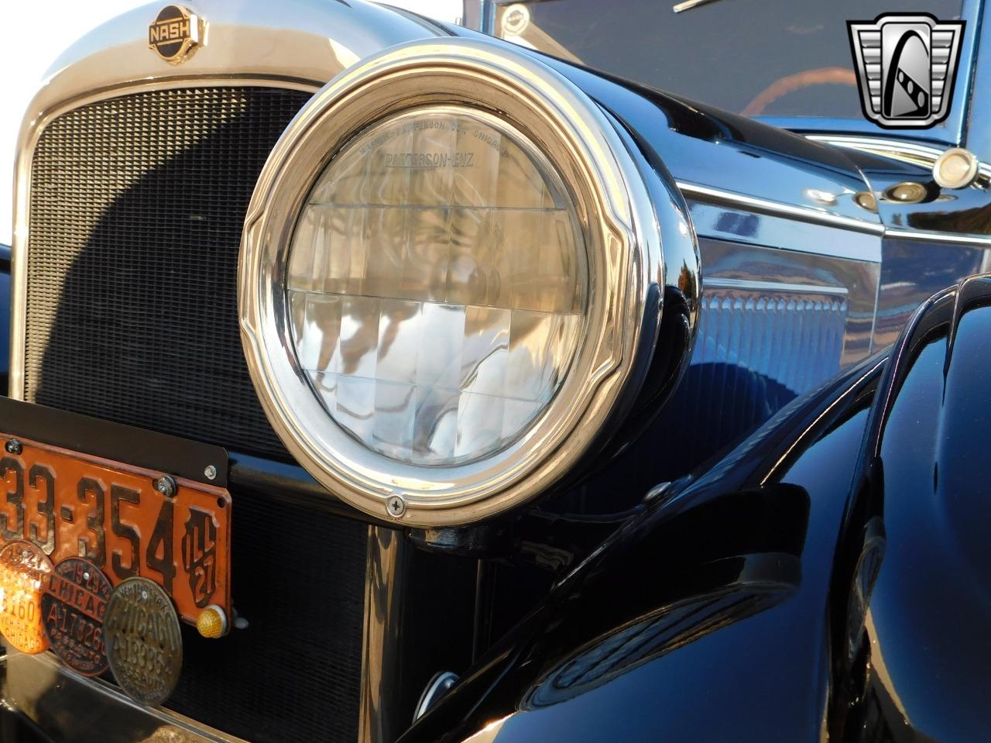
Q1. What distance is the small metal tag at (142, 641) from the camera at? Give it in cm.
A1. The camera is 108.4cm from the small metal tag at (142, 641).

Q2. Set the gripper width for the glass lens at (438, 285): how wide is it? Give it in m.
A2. 0.198m wide.

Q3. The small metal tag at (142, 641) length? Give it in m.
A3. I'd guess 0.093m.

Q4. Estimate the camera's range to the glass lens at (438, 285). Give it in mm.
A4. The glass lens at (438, 285) sits about 838mm away.

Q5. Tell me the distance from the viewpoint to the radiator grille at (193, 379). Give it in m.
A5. Looks like 1.089m.

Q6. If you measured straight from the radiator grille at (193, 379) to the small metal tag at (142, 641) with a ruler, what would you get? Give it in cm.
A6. roughly 19.1cm

